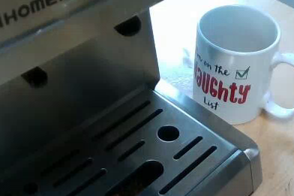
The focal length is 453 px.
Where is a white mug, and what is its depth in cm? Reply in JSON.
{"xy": [236, 63], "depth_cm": 41.1}
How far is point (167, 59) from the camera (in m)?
0.537
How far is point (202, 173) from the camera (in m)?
0.356
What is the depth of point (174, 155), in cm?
36.6
